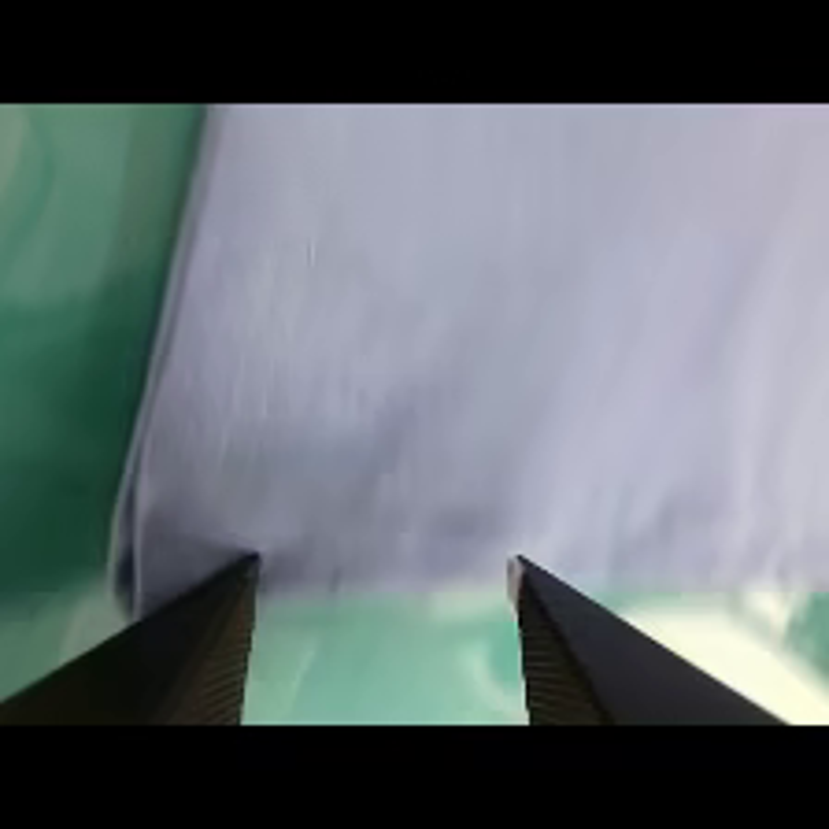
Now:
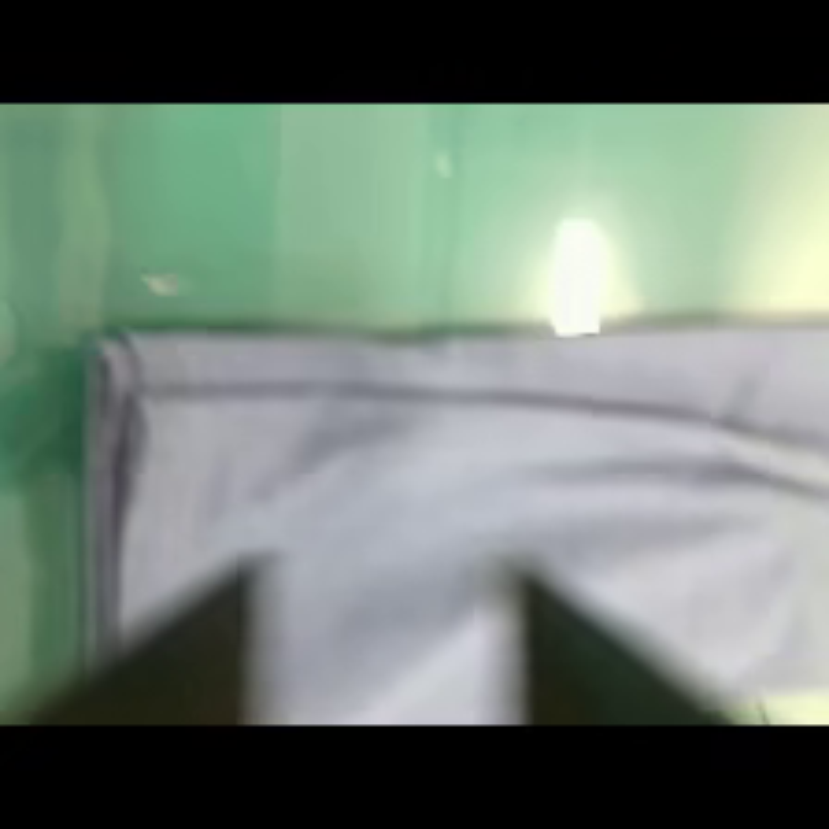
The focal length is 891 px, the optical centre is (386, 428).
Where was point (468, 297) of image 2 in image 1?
out of view
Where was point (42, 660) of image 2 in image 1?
out of view
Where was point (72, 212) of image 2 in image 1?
out of view
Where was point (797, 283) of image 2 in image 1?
out of view
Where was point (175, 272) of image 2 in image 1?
out of view
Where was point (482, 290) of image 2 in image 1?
out of view
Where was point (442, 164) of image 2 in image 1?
out of view
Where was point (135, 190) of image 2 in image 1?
out of view
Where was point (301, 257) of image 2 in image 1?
out of view
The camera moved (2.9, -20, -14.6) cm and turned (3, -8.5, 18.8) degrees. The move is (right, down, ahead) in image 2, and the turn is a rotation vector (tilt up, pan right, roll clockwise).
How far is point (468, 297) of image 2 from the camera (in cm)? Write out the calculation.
In image 1: out of view, so can't triangulate
Estimated depth ≈ 30.1 cm
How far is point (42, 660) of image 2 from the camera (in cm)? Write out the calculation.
In image 1: out of view, so can't triangulate
Estimated depth ≈ 25.2 cm
